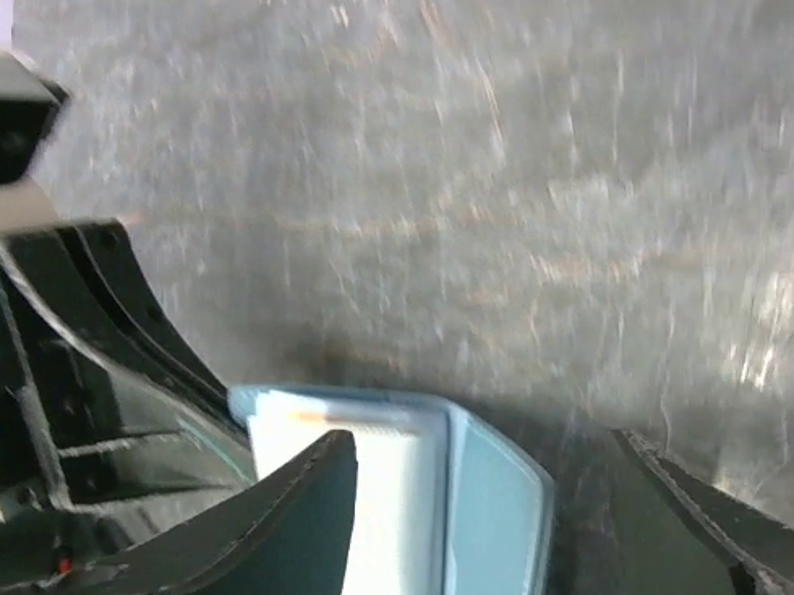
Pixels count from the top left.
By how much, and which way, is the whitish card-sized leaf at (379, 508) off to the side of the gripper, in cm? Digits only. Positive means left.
3.2
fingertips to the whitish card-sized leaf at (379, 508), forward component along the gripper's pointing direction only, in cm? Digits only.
1.9
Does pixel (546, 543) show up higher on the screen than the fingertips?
no
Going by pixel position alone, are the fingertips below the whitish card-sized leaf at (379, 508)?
no
